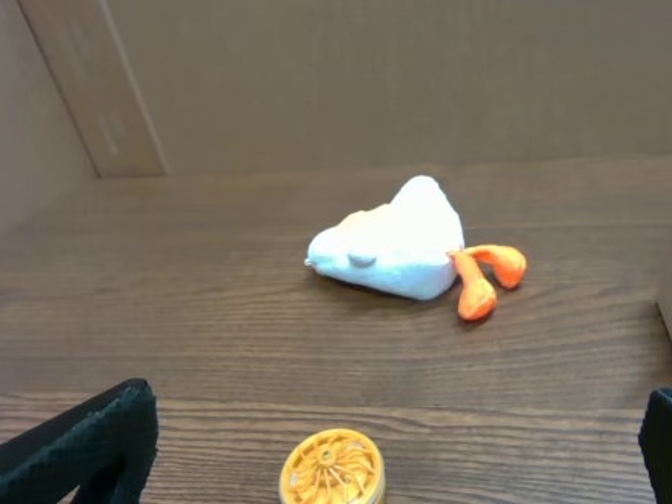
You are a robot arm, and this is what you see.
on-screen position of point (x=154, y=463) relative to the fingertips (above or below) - Below.
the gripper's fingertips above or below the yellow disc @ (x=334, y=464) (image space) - Above.
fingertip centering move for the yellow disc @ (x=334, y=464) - Left by 34 mm, down by 141 mm.
